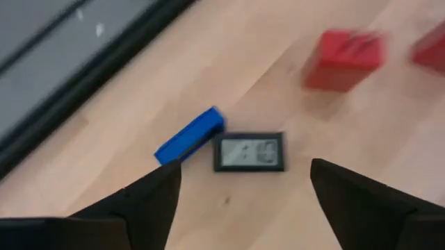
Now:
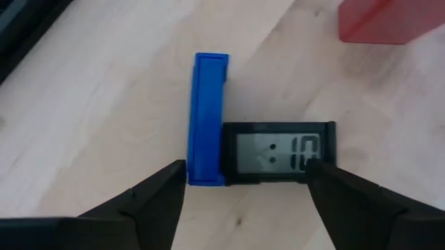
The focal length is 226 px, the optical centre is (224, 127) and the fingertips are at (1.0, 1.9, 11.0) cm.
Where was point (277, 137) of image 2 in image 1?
[248, 142]
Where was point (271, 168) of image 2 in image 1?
[244, 162]
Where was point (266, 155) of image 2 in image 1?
[241, 153]
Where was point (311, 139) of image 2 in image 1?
[271, 143]
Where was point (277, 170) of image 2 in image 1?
[248, 163]
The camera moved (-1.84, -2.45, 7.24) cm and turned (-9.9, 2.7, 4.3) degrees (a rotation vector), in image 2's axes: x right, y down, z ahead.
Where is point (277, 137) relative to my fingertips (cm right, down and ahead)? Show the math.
Same point in image 1: (248, 142)
Lens distortion: small
With the camera's turn undone = (248, 142) rotated by (9.9, -2.7, -4.3) degrees = (237, 101)
Shift in x = 237 - 277 = -40 px
Pixels from centre = 237 - 224 = 13 px
Depth = (focal length * move right - pixels from centre * move ahead) / shift = (226 * (-1.84) - 13 * 7.24) / (-40) = (-415.84 - 94.12) / (-40) = -509.96 / (-40) = 12.7 cm
Right of the camera = (x - centre x) * depth / focal length = (277 - 224) * 12.7 / 226 = 3.0 cm
Down from the camera = (y - centre y) * depth / focal length = (137 - 127) * 12.7 / 226 = 0.6 cm
From the fingertips = (right, down, depth) - fingertips = (3.0, 0.6, 12.7) - (1.0, 1.9, 11.0) = (2.0, -1.3, 1.7) cm
Would closing now pinch that exact spot? no
